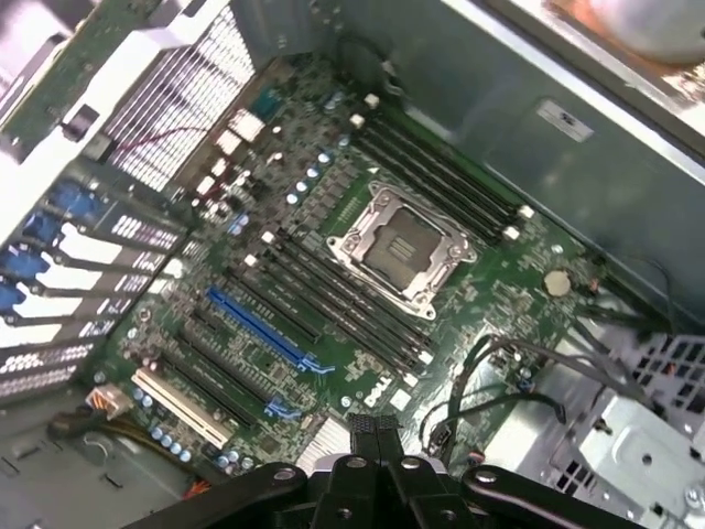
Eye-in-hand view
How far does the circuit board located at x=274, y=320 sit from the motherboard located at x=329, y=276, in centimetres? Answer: 5.5 cm
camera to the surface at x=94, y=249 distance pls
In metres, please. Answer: 0.252 m
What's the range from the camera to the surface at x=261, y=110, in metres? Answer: 0.346 m
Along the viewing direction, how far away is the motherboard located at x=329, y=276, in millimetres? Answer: 342 mm
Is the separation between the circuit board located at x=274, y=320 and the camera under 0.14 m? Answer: no
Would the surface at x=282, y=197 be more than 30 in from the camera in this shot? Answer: no
